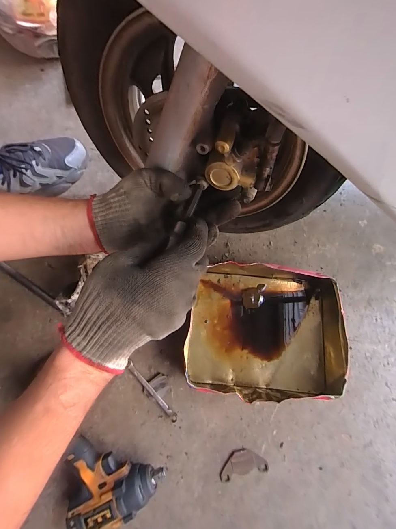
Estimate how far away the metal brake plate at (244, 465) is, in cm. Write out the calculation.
Opposite edges: (219, 475), (267, 463)
Actual span parallel to the image plane ≈ 8.8 cm
Span in pixels = sqrt((267 - 219)^2 + (475 - 463)^2) = 49 px
Focal length ≈ 230 px
Distance = focal length * actual span / span in pixels = 230 * 8.8 / 49 = 41.3 cm
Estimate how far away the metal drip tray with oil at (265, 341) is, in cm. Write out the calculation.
Opposite edges: (183, 348), (349, 348)
Actual span parallel to the image plane ≈ 30.7 cm
Span in pixels = 349 - 183 = 166 px
Distance = focal length * actual span / span in pixels = 230 * 30.7 / 166 = 42.5 cm
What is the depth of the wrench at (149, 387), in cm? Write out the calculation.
Opposite edges: (128, 363), (176, 421)
Actual span parallel to the image plane ≈ 13.8 cm
Span in pixels = sqrt((176 - 128)^2 + (421 - 363)^2) = 75 px
Distance = focal length * actual span / span in pixels = 230 * 13.8 / 75 = 42.3 cm
